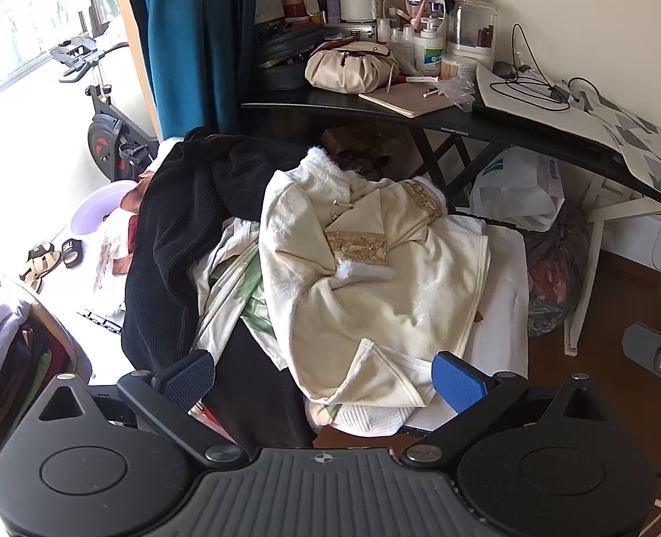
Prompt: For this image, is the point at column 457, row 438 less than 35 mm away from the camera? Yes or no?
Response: no

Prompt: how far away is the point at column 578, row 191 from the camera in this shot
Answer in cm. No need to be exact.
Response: 111

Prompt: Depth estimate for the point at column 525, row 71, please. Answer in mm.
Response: 842

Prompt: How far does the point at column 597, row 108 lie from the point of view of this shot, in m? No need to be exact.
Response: 0.76

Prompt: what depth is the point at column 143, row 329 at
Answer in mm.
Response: 517

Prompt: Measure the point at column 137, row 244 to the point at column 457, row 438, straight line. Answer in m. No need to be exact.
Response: 0.71

